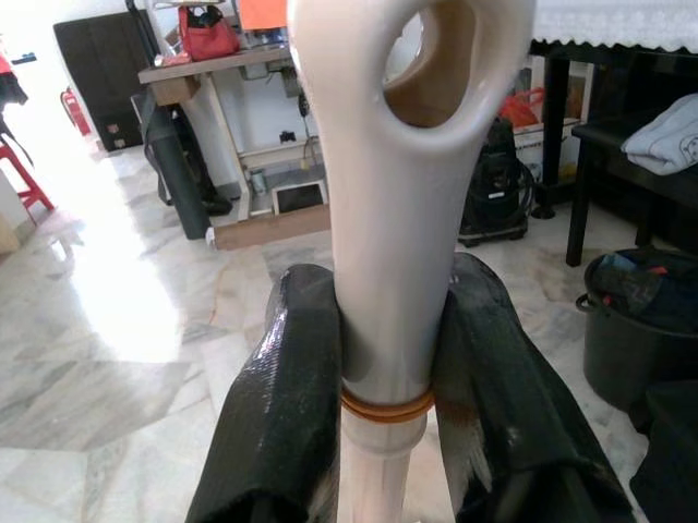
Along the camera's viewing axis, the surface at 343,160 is 63 mm out.
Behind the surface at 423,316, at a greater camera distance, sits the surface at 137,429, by 1018 mm.
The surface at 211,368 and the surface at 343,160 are 1282 mm apart.
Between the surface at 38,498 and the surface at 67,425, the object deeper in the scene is the surface at 67,425.
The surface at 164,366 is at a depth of 1276 mm.
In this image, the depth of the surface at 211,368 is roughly 1238 mm.
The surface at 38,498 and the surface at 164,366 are 398 mm apart.
